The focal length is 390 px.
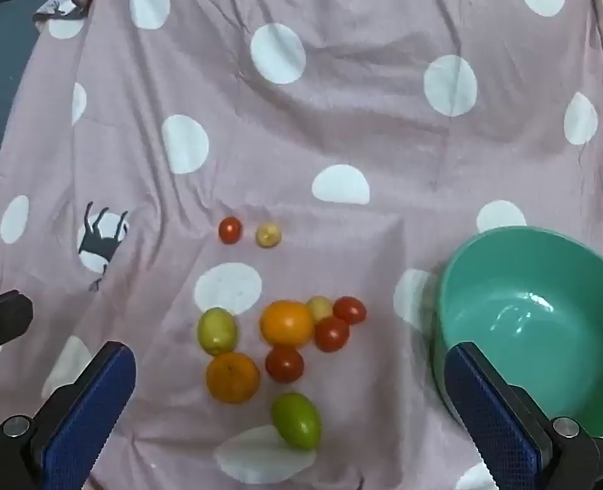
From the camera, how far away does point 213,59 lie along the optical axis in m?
0.42

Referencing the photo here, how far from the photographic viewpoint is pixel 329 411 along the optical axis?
0.28 metres

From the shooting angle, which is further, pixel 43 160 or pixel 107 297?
pixel 43 160

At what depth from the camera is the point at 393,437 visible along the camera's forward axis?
0.781 ft

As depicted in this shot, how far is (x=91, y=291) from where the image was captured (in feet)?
1.26

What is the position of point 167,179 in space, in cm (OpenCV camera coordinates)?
(-15.7, -7.7, 43.2)

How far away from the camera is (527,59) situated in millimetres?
360

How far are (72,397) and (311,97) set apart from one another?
407mm

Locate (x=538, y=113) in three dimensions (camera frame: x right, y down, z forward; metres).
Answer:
(0.296, -0.159, 0.397)

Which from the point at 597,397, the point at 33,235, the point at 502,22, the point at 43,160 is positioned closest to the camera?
the point at 597,397

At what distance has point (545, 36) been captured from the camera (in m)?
0.34

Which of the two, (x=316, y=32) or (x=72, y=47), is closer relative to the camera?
(x=316, y=32)

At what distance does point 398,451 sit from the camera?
226 millimetres

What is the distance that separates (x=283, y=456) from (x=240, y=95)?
1.270 ft

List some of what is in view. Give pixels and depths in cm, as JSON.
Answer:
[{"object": "pink dotted blanket", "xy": [355, 129], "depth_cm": 43.5}]

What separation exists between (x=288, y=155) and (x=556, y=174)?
1.147 feet

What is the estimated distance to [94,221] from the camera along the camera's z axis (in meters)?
0.40

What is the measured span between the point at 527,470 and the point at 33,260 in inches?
18.73
